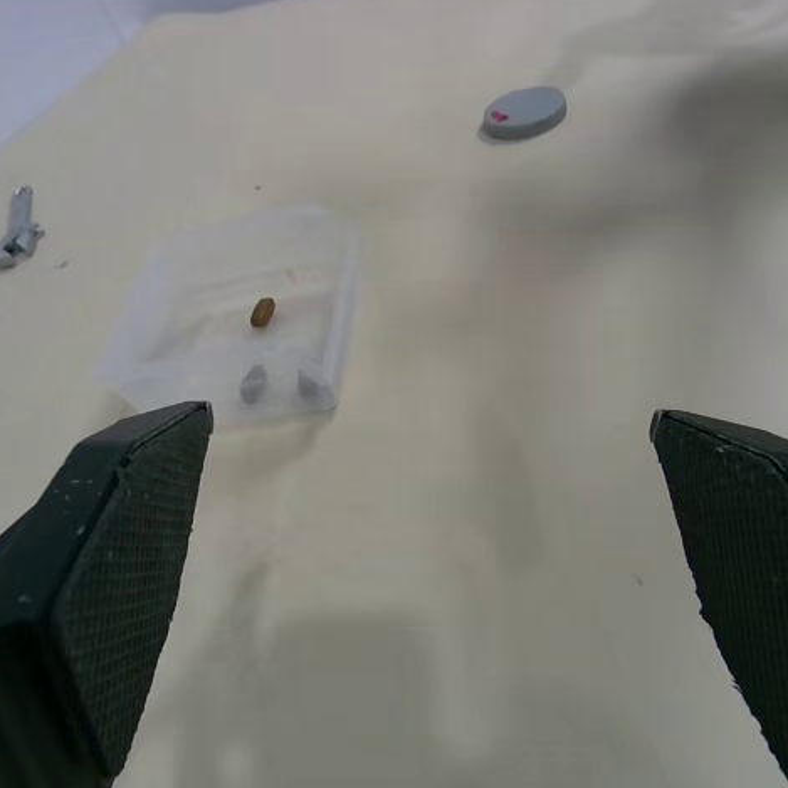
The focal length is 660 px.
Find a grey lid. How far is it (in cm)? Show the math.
Position in the image: (525, 115)
Edge pixels: (485, 119), (566, 107)
Size in the image = √((566 - 485)² + (119 - 107)²) = 82 px
Actual size ≈ 4.9 cm
Depth = focal length × actual size / size in the image = 660 × 4.9 / 82 = 39.4 cm
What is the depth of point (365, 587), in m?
0.215
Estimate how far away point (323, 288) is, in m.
0.342
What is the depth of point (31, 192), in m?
0.587
